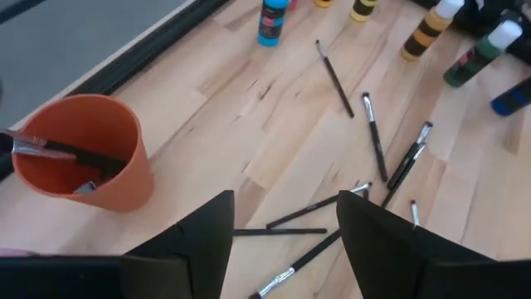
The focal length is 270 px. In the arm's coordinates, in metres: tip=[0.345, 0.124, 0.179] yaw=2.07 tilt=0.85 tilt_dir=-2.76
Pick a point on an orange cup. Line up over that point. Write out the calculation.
Orange cup: pixel (80, 154)
Going straight down, the gripper lands at: (254, 256)
Gap right in the picture ≈ -0.150 m
Gap up in the picture ≈ 0.066 m
Picture right, in the arm's axes = (cos(yaw), sin(yaw)) = (cos(2.07), sin(2.07)) = (-0.479, 0.878)
Picture up, in the arm's axes = (-sin(yaw), cos(yaw)) = (-0.878, -0.479)
Move = gap right × picture right + gap up × picture up = -0.150 × (-0.479, 0.878) + 0.066 × (-0.878, -0.479) = (0.014, -0.163) m
New position = tip + move = (0.345, 0.124) + (0.014, -0.163) = (0.359, -0.039) m
Distance to move = √(0.014² + (-0.163)²) = 0.164 m
Lined up to begin with (within 0.02 m)? 0.164 ≥ 0.02, so no
